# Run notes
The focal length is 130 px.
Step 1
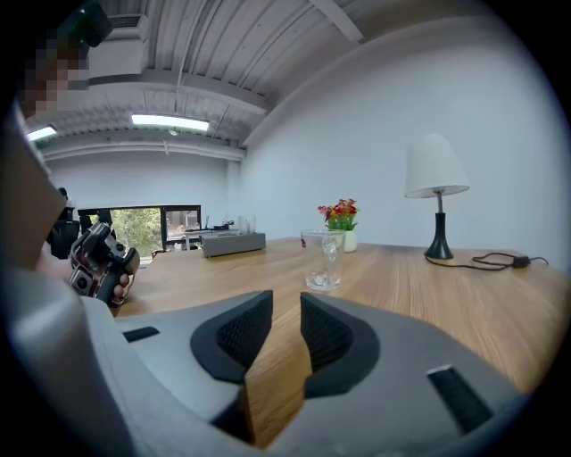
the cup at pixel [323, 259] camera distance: 202mm.
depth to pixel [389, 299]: 160mm.
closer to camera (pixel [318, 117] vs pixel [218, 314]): Pixel [218, 314].
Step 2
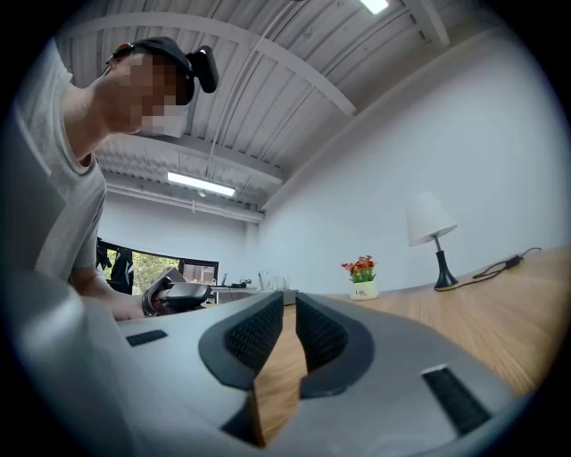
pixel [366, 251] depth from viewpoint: 1174mm.
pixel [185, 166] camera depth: 2310mm.
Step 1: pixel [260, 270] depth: 319mm.
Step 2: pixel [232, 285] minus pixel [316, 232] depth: 494mm.
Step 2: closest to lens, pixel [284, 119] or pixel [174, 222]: Pixel [284, 119].
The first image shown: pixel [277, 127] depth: 1838mm.
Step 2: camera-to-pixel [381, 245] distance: 1059mm.
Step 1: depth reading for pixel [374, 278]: 233mm.
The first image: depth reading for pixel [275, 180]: 1941mm.
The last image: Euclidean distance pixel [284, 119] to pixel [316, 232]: 1725mm.
